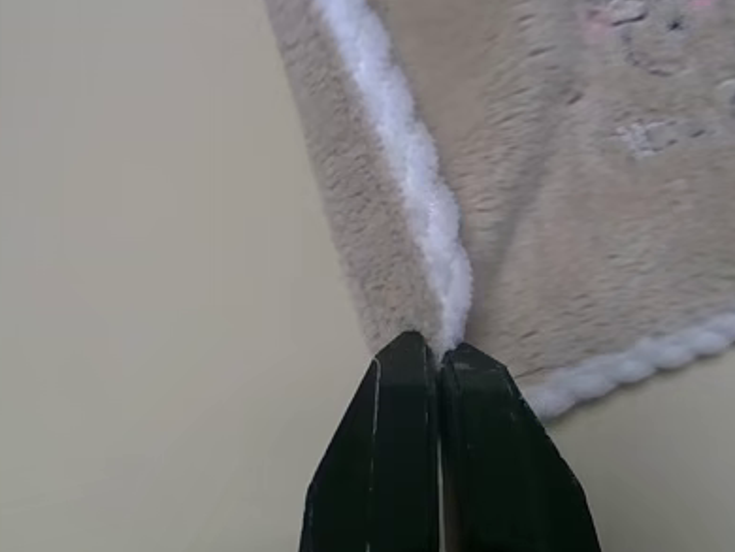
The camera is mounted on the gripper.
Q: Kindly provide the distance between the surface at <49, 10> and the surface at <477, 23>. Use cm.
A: 8.9
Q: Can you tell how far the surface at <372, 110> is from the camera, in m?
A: 0.144
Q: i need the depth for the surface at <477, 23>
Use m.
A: 0.149
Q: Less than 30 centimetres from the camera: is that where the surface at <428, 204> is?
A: yes
